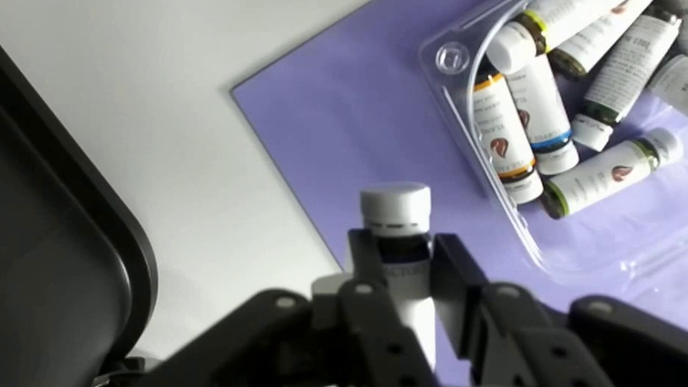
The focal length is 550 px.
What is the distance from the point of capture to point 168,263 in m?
0.311

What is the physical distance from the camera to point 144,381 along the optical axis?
0.092 metres

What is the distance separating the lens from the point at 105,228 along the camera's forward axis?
0.948 ft

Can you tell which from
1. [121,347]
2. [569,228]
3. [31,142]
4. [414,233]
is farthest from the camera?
[569,228]

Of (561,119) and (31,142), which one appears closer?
(31,142)

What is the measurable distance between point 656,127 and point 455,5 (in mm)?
137

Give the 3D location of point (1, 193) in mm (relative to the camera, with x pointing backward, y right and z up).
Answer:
(-240, -156, 0)

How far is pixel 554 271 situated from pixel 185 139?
9.36 inches

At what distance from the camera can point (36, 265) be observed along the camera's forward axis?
9.37 inches

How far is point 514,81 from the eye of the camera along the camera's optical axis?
0.970 feet

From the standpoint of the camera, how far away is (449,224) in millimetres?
330

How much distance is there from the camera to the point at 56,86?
0.280 m

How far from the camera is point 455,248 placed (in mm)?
156

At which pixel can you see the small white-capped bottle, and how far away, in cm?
[407,272], 16.3 cm

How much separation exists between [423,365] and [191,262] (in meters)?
0.242

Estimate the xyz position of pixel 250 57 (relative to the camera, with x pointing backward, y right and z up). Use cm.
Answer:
(-29.1, -5.0, 7.3)

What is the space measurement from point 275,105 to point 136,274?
12.1 cm

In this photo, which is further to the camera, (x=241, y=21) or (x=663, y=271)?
(x=663, y=271)
